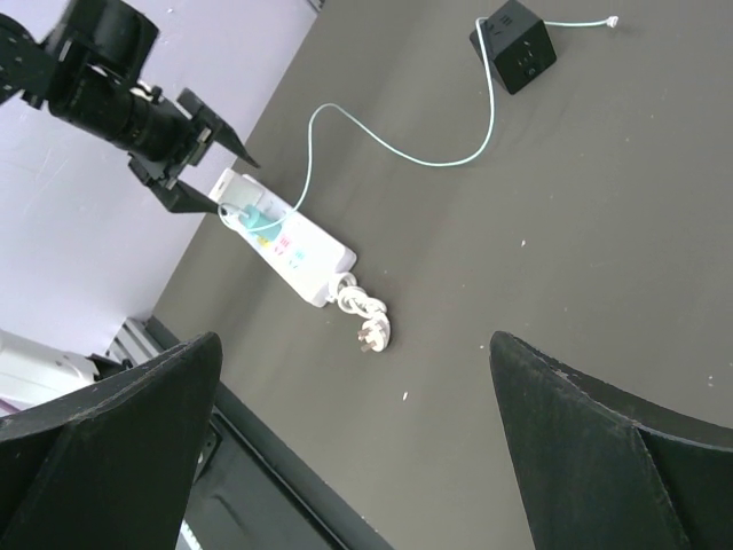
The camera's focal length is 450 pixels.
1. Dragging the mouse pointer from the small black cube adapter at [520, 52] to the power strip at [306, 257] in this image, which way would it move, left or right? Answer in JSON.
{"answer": "left"}
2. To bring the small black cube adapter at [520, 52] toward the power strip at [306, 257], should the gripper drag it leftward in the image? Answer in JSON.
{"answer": "yes"}
